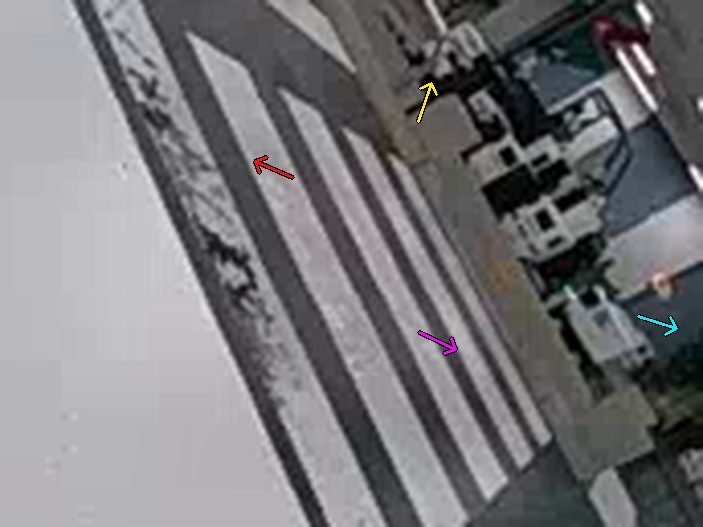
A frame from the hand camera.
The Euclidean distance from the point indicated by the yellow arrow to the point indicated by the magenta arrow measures 329 centimeters.
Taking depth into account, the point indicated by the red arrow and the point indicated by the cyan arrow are 1254 centimeters apart.
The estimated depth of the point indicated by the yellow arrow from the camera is 761 centimeters.
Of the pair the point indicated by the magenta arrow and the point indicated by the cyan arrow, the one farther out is the point indicated by the cyan arrow.
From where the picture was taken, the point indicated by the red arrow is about 354 centimeters away.
